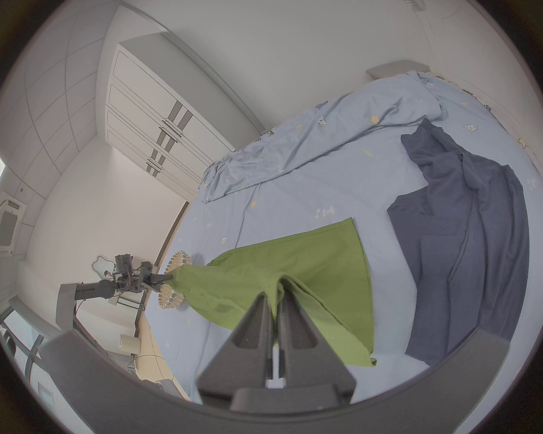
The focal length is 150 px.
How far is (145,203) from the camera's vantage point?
8.834 feet

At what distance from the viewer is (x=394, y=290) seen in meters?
0.181

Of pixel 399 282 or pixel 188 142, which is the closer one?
pixel 399 282

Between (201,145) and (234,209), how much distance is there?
996 mm

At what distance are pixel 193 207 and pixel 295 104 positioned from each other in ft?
4.416

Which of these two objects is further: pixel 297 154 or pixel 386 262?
pixel 297 154

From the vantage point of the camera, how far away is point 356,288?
0.711 ft

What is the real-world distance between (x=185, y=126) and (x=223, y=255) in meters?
1.237

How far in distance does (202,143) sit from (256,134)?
0.577 meters

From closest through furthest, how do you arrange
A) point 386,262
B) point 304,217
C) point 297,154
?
1. point 386,262
2. point 304,217
3. point 297,154

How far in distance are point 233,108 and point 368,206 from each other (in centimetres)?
154.9

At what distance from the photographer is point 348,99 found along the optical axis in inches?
17.37

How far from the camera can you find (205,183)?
1.070 m

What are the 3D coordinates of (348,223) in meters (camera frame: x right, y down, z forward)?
(0.168, 0.014, 0.294)

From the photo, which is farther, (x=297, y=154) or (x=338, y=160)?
(x=297, y=154)

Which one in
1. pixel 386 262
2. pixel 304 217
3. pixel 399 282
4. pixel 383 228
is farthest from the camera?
pixel 304 217

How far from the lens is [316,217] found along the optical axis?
1.191ft

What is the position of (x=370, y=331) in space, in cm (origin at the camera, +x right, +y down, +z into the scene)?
(15.4, 17.8, 16.1)

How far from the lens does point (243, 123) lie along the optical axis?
1330 millimetres

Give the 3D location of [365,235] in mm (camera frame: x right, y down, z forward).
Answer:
(191, 38, 263)

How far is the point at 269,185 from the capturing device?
579mm

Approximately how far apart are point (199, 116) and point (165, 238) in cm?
315.0

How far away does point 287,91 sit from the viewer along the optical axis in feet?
3.570
